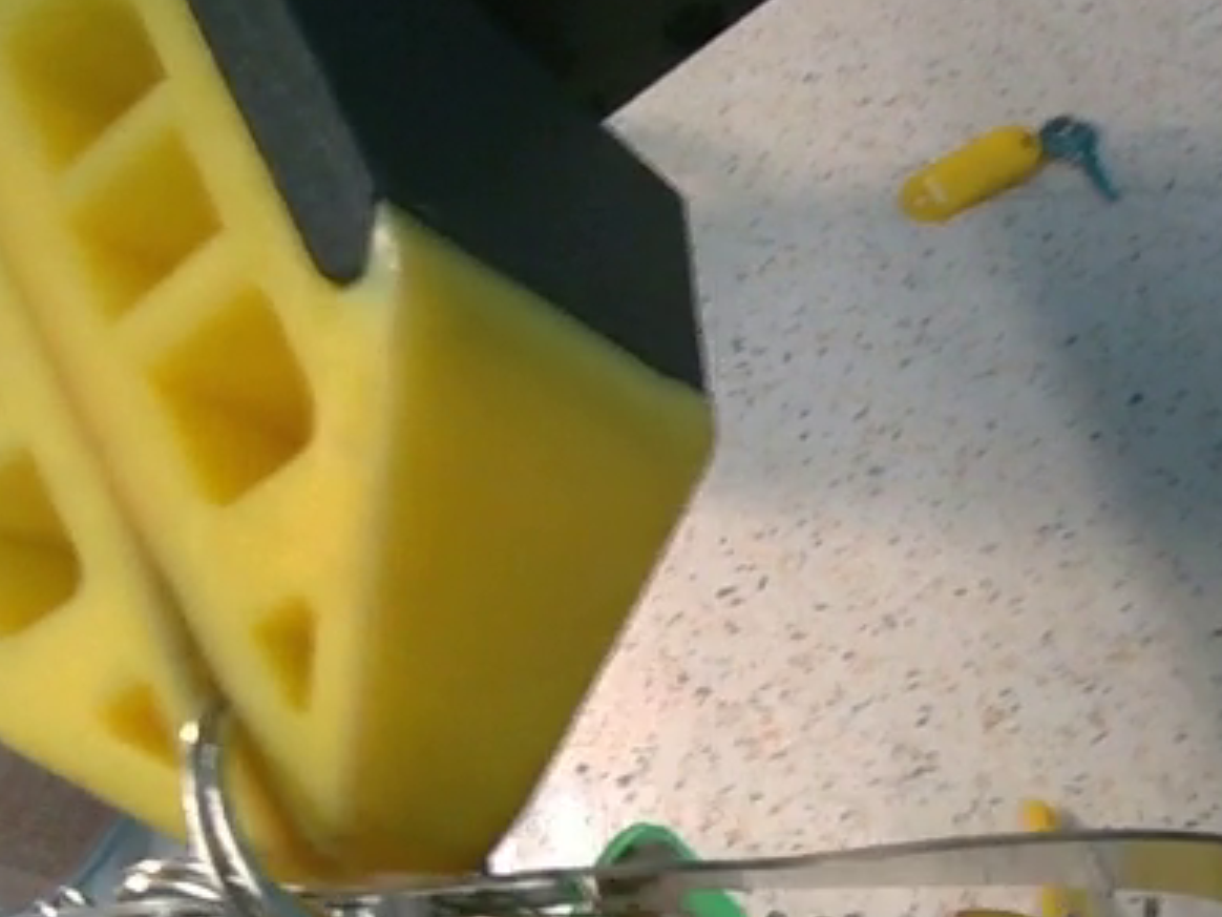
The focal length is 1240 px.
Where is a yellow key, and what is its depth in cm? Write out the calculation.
Location: (977, 168)
Edges: (906, 181), (1099, 155)
Size in the image = √((1099 − 906)² + (181 − 155)²) = 195 px
Actual size ≈ 6.1 cm
Distance = focal length × actual size ÷ size in the image = 1240 × 6.1 ÷ 195 = 38.8 cm
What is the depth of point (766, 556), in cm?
34.4
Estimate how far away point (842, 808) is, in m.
0.30
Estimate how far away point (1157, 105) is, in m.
0.39
